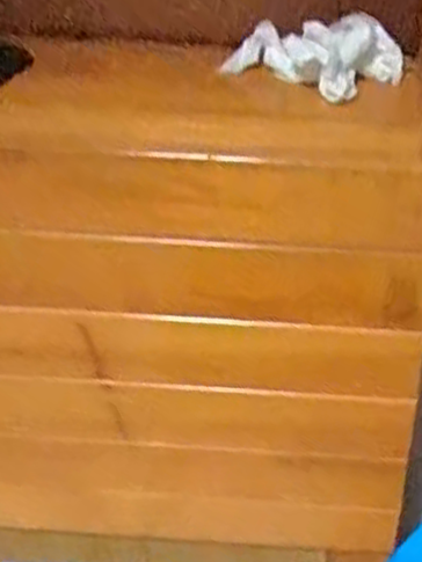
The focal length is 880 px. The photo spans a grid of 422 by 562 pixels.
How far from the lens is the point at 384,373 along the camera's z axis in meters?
0.62

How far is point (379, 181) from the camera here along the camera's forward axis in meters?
0.56

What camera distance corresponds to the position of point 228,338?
70.0cm

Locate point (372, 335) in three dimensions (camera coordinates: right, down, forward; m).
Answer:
(0.114, 0.038, 0.614)

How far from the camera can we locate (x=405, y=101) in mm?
647

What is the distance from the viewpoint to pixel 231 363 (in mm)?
715

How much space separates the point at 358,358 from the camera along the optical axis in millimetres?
622

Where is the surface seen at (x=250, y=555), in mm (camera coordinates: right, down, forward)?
(43, 297, 932)

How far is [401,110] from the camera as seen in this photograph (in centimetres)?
64.5

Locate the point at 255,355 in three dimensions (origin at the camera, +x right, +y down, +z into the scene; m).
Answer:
(0.036, 0.060, 0.708)

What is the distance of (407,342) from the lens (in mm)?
606

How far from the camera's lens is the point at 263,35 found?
2.075ft
